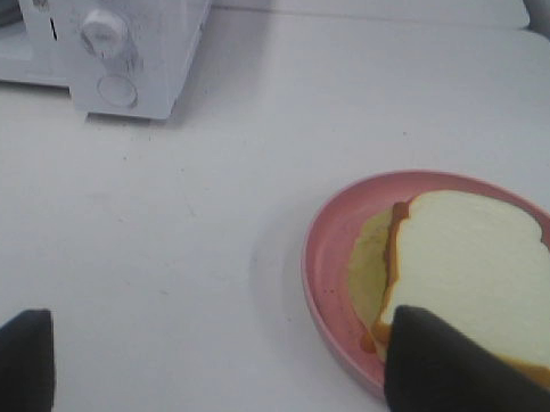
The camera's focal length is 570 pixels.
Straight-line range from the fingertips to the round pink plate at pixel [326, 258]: 31.5 cm.
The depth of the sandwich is 36.6 cm.
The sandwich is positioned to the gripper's right.
